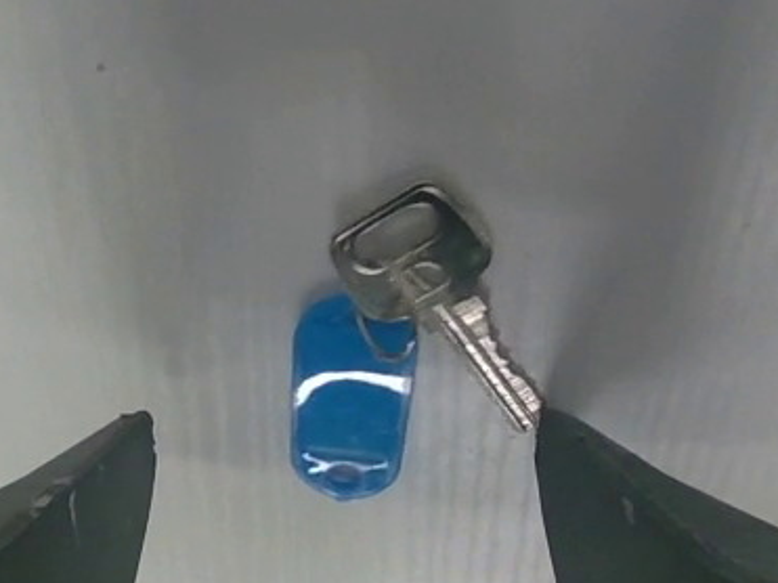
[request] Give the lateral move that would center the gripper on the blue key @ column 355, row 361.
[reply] It's 0.2 cm to the right.
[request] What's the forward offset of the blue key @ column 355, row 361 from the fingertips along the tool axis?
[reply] Roughly 0.7 cm ahead of the tips.
